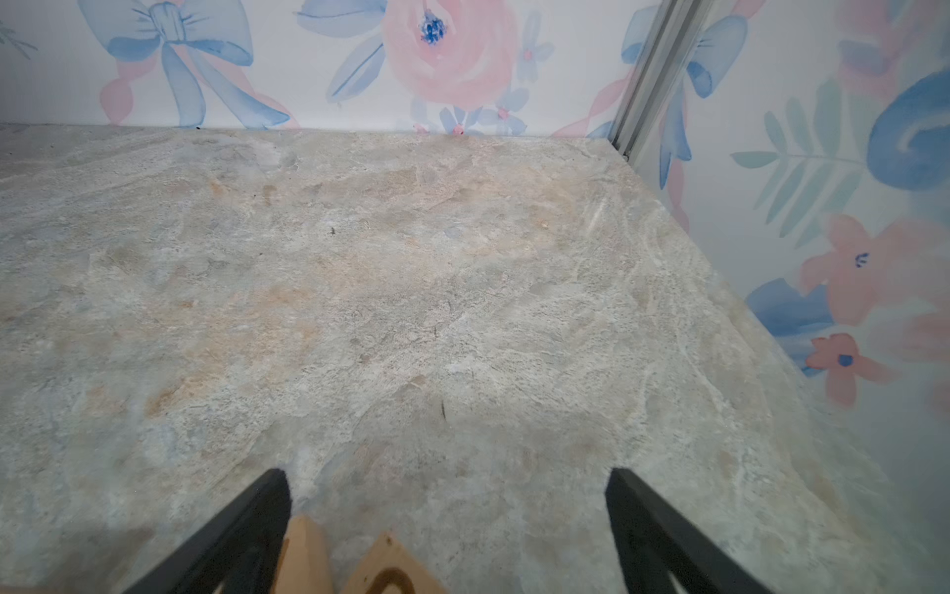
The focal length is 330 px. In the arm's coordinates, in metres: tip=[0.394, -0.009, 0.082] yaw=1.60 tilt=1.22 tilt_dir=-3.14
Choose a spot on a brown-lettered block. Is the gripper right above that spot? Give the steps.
Brown-lettered block: pixel (391, 572)
Spot straight below the gripper: (443, 537)
Error right in the image ≈ -0.019 m
Error up in the image ≈ -0.015 m
Image right, in the arm's axes = (cos(yaw), sin(yaw)) = (cos(1.60), sin(1.60)) = (-0.029, 1.000)
Image up, in the arm's axes = (-sin(yaw), cos(yaw)) = (-1.000, -0.029)
Move = error right × image right + error up × image up = -0.019 × (-0.029, 1.000) + (-0.015) × (-1.000, -0.029) = (0.016, -0.019) m
New position = tip + move = (0.394, -0.009) + (0.016, -0.019) = (0.410, -0.028) m
Length of the move = √(0.016² + (-0.019)²) = 0.025 m
Lined up (within 0.02 m)? 0.025 ≥ 0.02, so no
